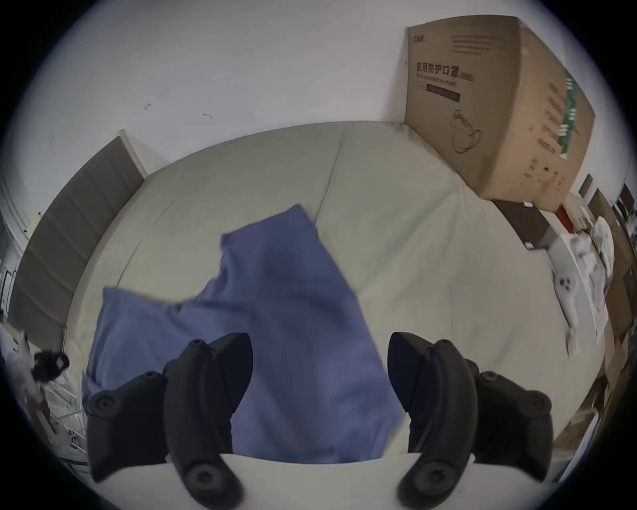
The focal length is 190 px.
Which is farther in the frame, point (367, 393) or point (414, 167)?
point (414, 167)

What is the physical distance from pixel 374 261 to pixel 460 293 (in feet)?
0.457

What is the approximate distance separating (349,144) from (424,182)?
10.69 inches

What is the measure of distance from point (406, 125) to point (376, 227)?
709 millimetres

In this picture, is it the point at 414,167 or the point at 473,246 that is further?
the point at 414,167

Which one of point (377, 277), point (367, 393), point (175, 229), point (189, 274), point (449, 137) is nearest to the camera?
point (367, 393)

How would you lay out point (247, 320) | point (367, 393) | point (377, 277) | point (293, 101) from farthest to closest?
point (293, 101) → point (377, 277) → point (247, 320) → point (367, 393)

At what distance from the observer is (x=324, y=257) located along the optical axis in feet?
0.888

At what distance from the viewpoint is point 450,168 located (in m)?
0.415

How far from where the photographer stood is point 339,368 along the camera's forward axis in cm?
18.4

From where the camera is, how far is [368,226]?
30.4cm

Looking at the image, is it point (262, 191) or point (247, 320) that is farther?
point (262, 191)

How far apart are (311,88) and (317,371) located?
0.926 m

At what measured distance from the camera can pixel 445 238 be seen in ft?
0.899

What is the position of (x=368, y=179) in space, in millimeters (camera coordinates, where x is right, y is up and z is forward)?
(110, 168, 388)

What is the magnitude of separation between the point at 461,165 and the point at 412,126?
37.9 cm

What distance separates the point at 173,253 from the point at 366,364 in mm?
407

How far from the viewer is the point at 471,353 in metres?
0.167

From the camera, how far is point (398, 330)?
20.3 cm

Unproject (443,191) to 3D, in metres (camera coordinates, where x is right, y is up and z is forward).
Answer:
(0.284, 0.145, 0.350)

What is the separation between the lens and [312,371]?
18.5 centimetres

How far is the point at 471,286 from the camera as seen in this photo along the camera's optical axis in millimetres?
220

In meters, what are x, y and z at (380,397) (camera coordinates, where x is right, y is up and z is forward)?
(0.068, -0.155, 0.160)
